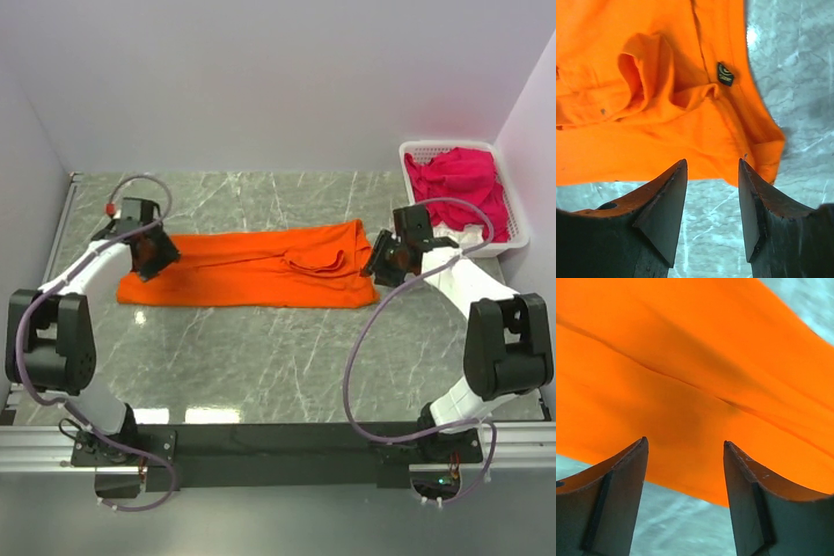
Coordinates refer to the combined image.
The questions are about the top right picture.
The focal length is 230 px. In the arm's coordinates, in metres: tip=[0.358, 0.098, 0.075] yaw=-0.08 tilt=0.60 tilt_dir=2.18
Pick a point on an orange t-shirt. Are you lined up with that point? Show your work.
Orange t-shirt: pixel (646, 86)
Going straight down, the gripper lands at: (730, 145)
Error right in the picture ≈ -0.066 m
Error up in the picture ≈ 0.041 m
Picture right, in the arm's axes = (cos(yaw), sin(yaw)) = (cos(-0.08), sin(-0.08)) = (0.997, -0.080)
Picture up, in the arm's axes = (-sin(yaw), cos(yaw)) = (0.080, 0.997)
Move = error right × picture right + error up × picture up = -0.066 × (0.997, -0.080) + 0.041 × (0.080, 0.997) = (-0.063, 0.046) m
Target = tip + move = (0.358, 0.098) + (-0.063, 0.046) = (0.295, 0.144) m
Distance to move = √((-0.063)² + 0.046²) = 0.078 m
Lined up (within 0.02 m)? 0.078 ≥ 0.02, so no
